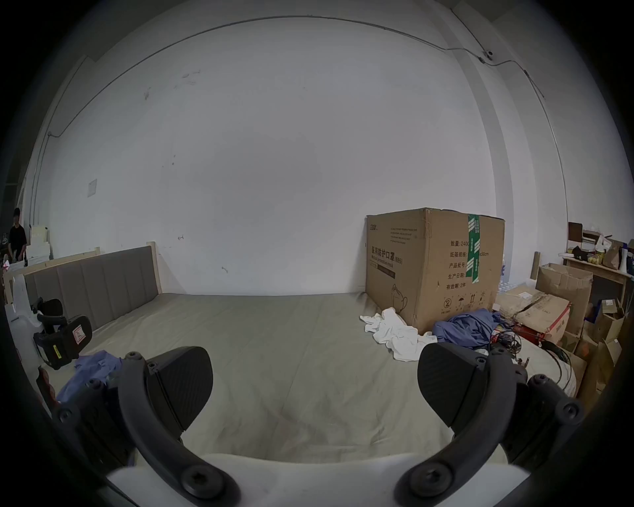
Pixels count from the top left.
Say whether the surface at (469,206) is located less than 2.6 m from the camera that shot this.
yes
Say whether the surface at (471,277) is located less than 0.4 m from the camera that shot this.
no
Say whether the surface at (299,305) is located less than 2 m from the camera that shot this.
yes
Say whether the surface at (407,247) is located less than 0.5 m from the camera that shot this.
no
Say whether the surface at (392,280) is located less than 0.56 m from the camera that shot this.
no
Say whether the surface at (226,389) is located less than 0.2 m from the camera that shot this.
no
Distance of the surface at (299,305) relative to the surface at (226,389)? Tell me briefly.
Roughly 0.647 m in a straight line.
